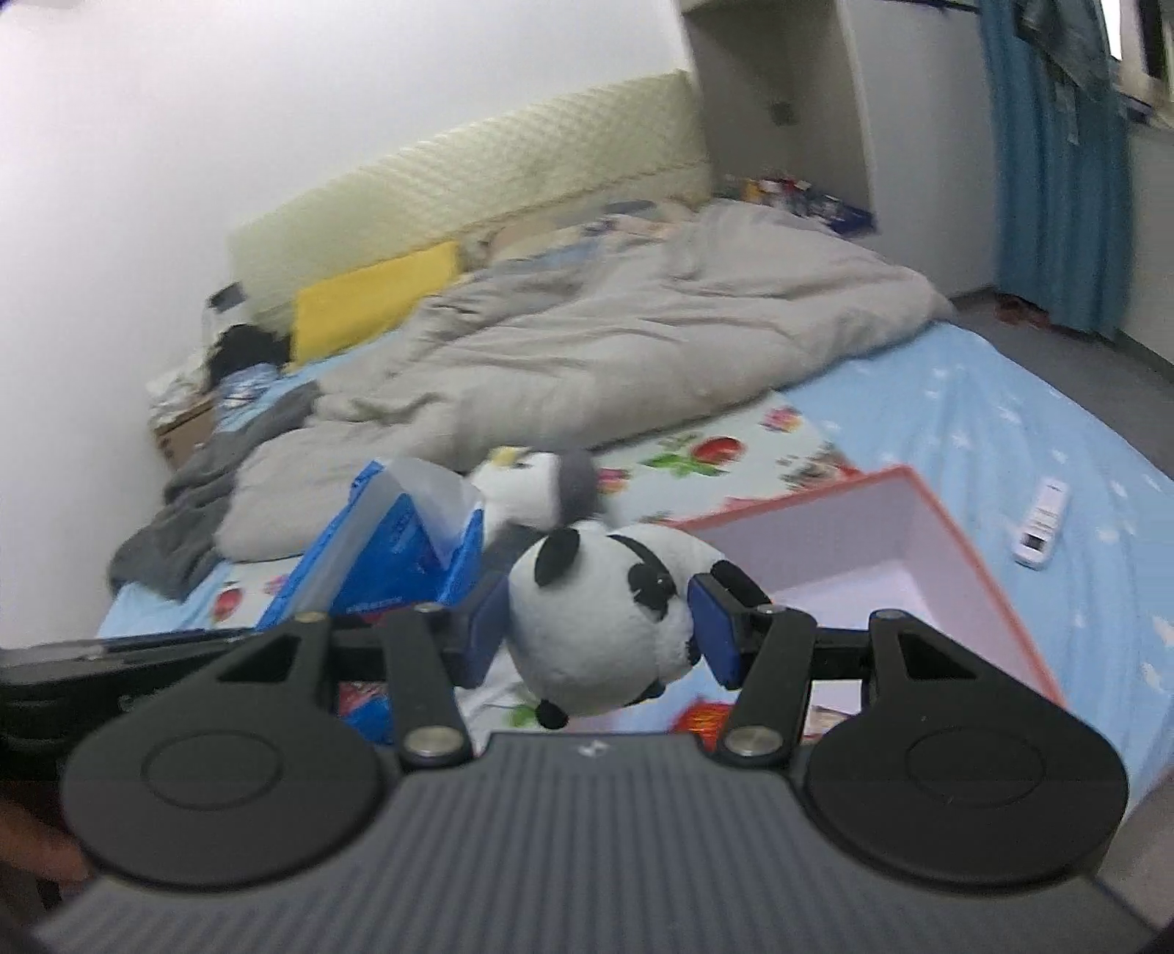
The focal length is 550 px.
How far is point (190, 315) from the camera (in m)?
1.74
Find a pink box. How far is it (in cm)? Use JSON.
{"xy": [841, 551], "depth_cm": 47.2}
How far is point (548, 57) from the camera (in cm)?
157.8
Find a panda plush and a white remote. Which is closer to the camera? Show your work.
Panda plush: at (601, 637), depth ~ 12.4 cm
White remote: at (1037, 534), depth ~ 42.3 cm
Comparison: 12.4 < 42.3
Closer: panda plush
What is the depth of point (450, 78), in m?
1.56
